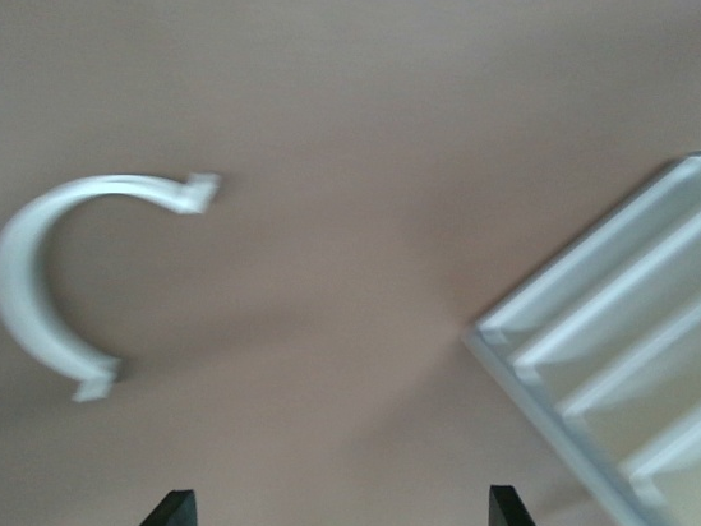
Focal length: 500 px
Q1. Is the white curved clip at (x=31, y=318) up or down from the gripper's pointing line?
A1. The gripper should go up.

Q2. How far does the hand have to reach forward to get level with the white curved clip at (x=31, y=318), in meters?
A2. About 0.198 m, forward only.

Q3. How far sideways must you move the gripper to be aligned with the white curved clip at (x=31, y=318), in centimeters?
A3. From here, 24.3 cm left.

